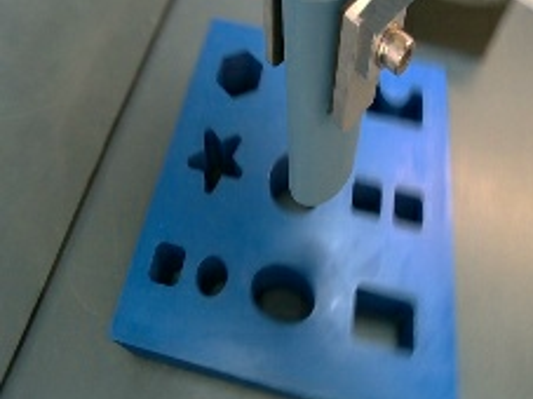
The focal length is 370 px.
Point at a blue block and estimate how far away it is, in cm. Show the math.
Position in the image: (346, 303)
Edges: (163, 176), (450, 256)
Span in pixels = √((450 − 163)² + (256 − 176)²) = 298 px
Physical span ≈ 22.3 cm
Depth = focal length × physical span ÷ span in pixels = 370 × 22.3 ÷ 298 = 27.7 cm
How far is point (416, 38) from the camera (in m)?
0.42
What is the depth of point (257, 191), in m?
0.29
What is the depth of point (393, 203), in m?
0.30
